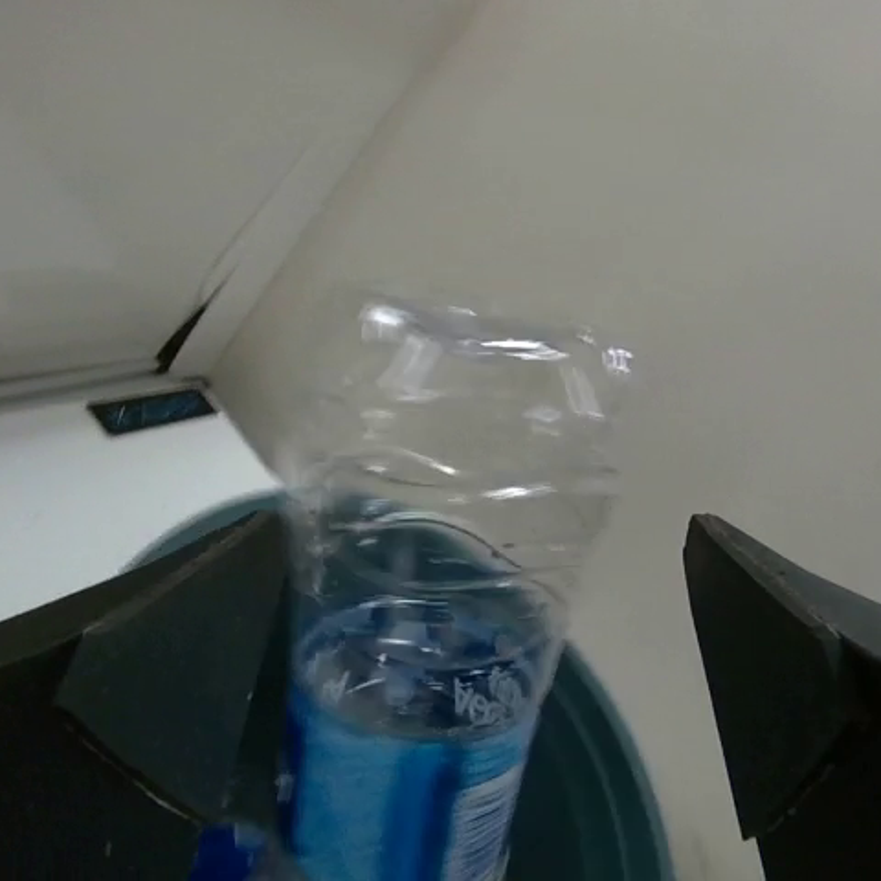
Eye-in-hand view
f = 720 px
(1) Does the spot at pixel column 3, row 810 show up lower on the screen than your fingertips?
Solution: yes
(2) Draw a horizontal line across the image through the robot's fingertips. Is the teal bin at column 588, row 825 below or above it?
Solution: below
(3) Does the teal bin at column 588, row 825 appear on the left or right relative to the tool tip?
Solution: right
